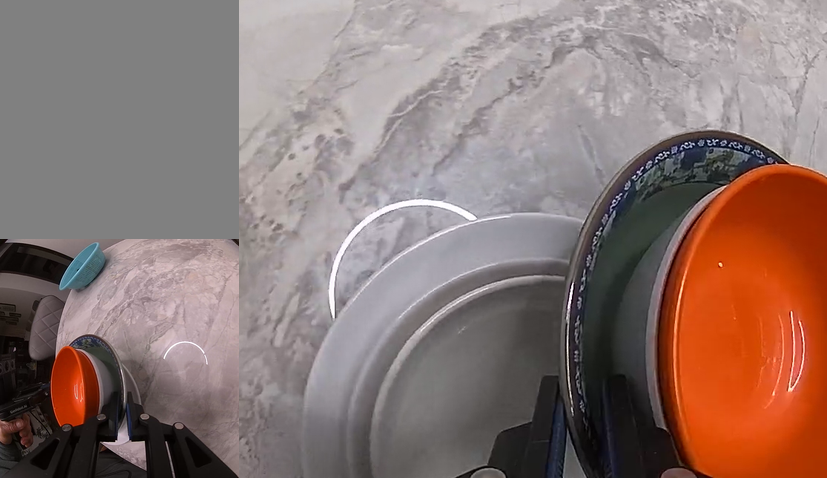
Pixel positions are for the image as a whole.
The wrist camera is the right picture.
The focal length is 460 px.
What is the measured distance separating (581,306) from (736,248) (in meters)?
0.065

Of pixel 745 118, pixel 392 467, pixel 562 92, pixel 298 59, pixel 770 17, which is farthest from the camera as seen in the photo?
pixel 770 17

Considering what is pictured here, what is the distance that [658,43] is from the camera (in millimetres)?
284

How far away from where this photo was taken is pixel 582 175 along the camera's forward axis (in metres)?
0.249

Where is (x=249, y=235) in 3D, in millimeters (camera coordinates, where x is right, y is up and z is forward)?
(-136, 4, 188)

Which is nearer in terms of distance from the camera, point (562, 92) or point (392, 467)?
point (392, 467)

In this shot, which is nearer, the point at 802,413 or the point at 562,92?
the point at 802,413

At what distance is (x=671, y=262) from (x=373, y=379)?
0.134 m

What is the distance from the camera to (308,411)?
0.163 meters

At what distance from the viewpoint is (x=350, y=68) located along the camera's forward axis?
21.6 cm

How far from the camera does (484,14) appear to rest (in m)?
0.245

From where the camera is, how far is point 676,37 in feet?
0.957

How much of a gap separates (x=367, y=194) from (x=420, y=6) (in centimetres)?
11.4

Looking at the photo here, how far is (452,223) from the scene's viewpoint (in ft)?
0.729

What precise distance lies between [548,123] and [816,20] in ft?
1.149

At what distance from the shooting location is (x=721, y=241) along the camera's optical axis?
14.2 centimetres

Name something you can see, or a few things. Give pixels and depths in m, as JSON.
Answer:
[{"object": "white plate", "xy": [422, 347], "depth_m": 0.191}, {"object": "marble table", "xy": [302, 58], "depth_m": 0.208}, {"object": "orange bowl", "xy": [786, 333], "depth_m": 0.150}, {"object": "blue-patterned plate", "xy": [592, 281], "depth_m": 0.121}]

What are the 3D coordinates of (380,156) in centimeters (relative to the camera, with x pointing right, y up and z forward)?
(-7.5, 4.1, 21.5)
